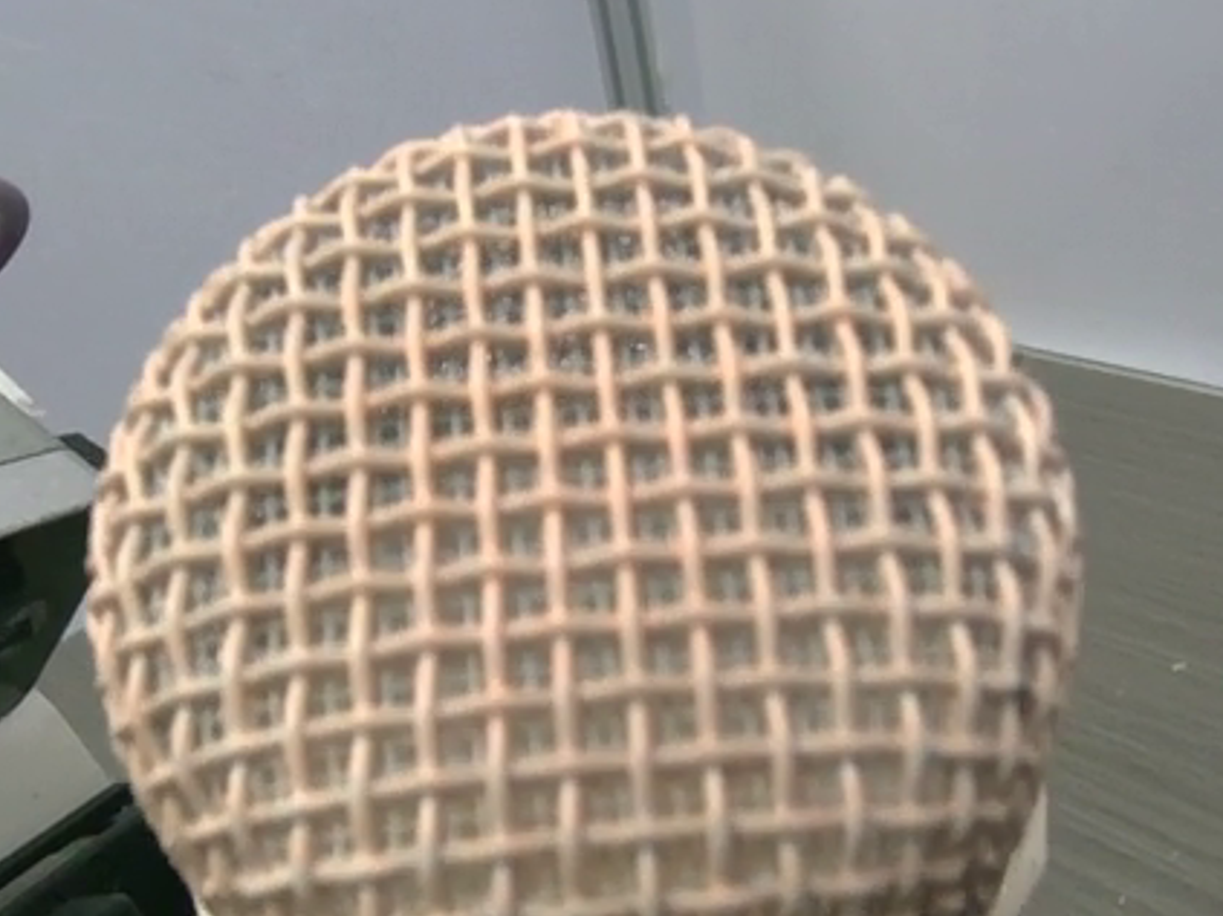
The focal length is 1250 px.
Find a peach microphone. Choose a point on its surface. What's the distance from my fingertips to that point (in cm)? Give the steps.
Where the fingertips would meet: at (624, 789), depth ≈ 14.9 cm
Peach microphone: at (585, 605), depth ≈ 6.7 cm
Ahead = object depth − fingertip depth = 6.7 − 14.9 = -8.2 cm
Right of the fingertips ≈ 0.0 cm
Down from the fingertips ≈ -2.0 cm
Straight-line distance = √(ahead² + right² + down²) = √((-8.2)² + 0.0² + (-2.0)²) = 8.4 cm
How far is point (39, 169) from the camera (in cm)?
64.8
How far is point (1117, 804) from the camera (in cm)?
42.2
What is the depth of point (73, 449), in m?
0.152
